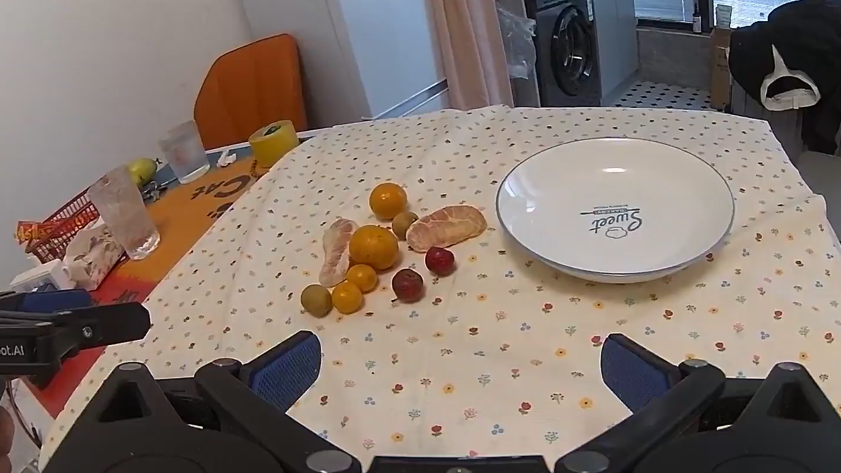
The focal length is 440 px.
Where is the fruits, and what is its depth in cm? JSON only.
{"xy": [376, 249], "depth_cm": 36.9}
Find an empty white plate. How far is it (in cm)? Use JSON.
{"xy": [615, 210], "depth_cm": 38.2}
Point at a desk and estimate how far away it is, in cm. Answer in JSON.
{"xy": [505, 389], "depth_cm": 26.3}
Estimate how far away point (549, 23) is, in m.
1.669
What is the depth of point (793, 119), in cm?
91.6
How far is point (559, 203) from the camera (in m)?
0.402
